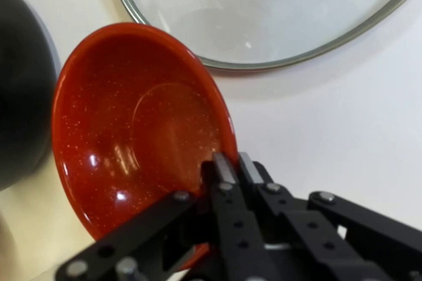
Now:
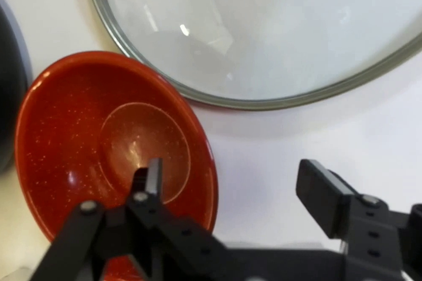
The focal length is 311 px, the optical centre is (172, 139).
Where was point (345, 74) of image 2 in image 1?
[351, 24]
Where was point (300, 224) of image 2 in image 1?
[327, 168]
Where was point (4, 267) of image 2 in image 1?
[36, 269]
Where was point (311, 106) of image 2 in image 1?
[324, 57]
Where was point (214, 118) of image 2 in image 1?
[237, 83]
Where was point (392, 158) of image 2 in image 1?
[402, 91]
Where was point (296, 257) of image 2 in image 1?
on the gripper
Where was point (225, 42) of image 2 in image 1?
[241, 13]
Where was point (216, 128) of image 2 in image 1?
[240, 92]
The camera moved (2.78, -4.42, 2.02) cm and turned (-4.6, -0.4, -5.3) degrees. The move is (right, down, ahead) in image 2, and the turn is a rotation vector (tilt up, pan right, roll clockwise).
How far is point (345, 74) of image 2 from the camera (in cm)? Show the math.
In image 1: (351, 24)
Lens distortion: small
Corrected for the turn = (351, 24) rotated by (4.6, 0.4, 5.3) degrees = (371, 12)
Disparity in y = 12 - 74 = -62 px
Pixels from centre = 12 - 139 = -127 px
Depth = (focal length * move down - pixels from centre * move ahead) / disparity = (311 * (-4.42) - (-127) * 2.02) / (-62) = (-1374.62 - (-256.54)) / (-62) = -1118.08 / (-62) = 18.0 cm
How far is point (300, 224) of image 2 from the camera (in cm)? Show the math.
In image 1: (327, 168)
Lens distortion: small
Corrected for the turn = (327, 168) rotated by (4.6, 0.4, 5.3) degrees = (327, 157)
Disparity in y = 157 - 224 = -67 px
Pixels from centre = 157 - 139 = 18 px
Depth = (focal length * move down - pixels from centre * move ahead) / disparity = (311 * (-4.42) - 18 * 2.02) / (-67) = (-1374.62 - 36.36) / (-67) = -1410.98 / (-67) = 21.1 cm
